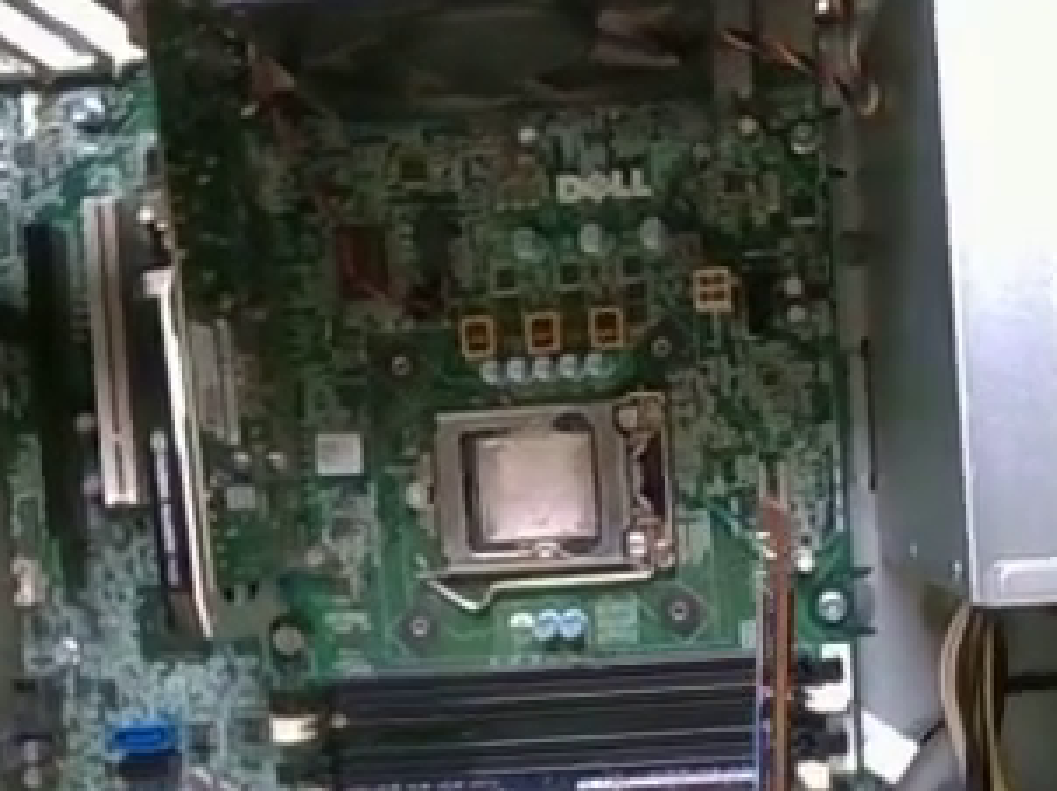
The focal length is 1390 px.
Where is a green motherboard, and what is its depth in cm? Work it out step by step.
Pixel: (498, 365)
Edge pixels: (4, 465), (840, 435)
Apparent size = √((840 − 4)² + (465 − 435)²) = 837 px
Actual size ≈ 24.3 cm
Depth = focal length × actual size / apparent size = 1390 × 24.3 / 837 = 40.4 cm
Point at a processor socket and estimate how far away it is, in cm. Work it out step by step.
Pixel: (554, 488)
Edge pixels: (435, 491), (669, 480)
Apparent size = √((669 − 435)² + (491 − 480)²) = 234 px
Actual size ≈ 6.7 cm
Depth = focal length × actual size / apparent size = 1390 × 6.7 / 234 = 39.8 cm
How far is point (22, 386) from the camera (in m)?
0.401
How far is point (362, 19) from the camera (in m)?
0.269
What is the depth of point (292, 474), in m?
0.386
